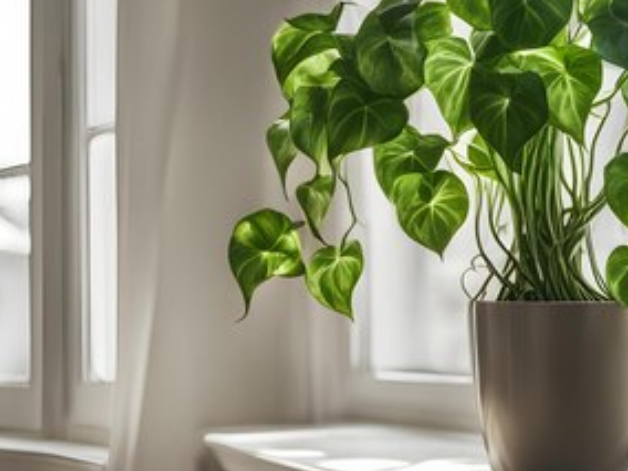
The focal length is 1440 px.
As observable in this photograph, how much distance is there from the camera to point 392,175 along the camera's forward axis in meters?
1.48

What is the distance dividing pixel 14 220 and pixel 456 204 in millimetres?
1620

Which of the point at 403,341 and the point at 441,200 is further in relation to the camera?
the point at 403,341

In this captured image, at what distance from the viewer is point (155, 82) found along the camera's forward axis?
2130 millimetres

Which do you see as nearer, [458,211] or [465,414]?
[458,211]

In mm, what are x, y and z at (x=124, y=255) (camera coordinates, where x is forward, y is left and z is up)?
(2146, 283, -30)

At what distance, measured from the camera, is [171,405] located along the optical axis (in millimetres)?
2098

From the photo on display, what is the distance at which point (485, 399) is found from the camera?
4.66 feet

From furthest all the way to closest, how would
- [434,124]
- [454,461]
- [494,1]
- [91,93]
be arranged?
1. [91,93]
2. [434,124]
3. [454,461]
4. [494,1]

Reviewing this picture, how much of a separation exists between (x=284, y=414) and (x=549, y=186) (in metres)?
0.87

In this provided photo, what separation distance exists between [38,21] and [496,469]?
169cm

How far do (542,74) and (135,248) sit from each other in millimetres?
955

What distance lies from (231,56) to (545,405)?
0.98 m

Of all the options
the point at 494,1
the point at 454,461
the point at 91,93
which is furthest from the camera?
the point at 91,93

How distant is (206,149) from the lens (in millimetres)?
2150

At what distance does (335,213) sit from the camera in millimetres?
2153

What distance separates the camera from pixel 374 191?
2119 mm

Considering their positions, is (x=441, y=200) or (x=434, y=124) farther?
(x=434, y=124)

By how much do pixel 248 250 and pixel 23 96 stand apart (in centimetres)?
128

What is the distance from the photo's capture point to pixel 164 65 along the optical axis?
2129 mm

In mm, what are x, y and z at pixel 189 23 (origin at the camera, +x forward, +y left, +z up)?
(2139, 185, 315)

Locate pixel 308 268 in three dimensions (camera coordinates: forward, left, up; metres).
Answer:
(1.74, 0.01, -0.04)

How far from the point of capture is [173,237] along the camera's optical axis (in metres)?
2.11
